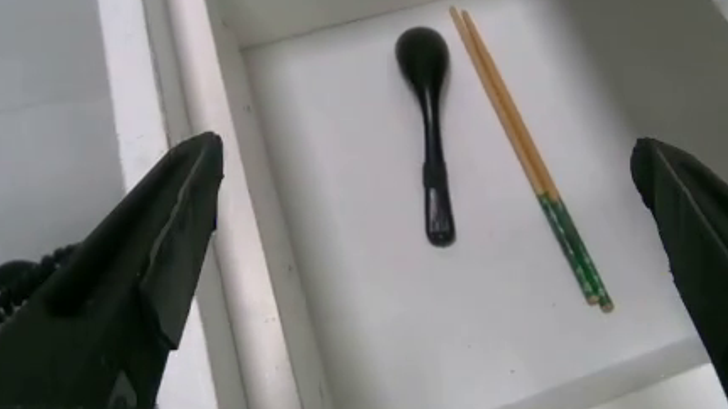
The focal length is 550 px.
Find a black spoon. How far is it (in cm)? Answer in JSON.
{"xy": [436, 193], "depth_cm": 36.1}
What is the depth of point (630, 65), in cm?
41.0
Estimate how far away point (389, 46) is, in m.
0.418
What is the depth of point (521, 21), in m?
0.428
